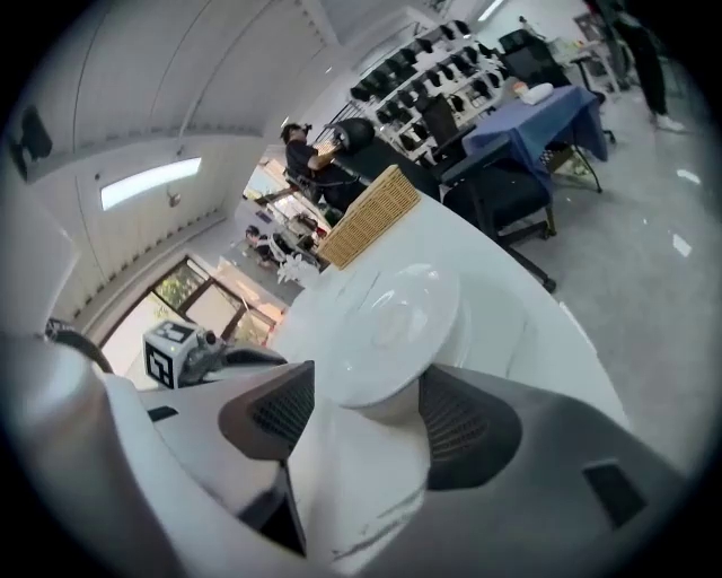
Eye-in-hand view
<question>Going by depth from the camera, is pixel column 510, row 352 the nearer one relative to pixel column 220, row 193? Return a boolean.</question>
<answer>True</answer>
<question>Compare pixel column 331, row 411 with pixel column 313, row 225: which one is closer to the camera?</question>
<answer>Pixel column 331, row 411.</answer>
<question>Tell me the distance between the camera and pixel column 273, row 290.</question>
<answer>8.7 ft.</answer>
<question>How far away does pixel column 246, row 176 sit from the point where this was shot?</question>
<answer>8.5 ft.</answer>
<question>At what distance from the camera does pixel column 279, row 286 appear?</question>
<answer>9.0 ft.</answer>
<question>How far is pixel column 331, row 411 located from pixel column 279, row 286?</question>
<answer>9.7 ft.</answer>
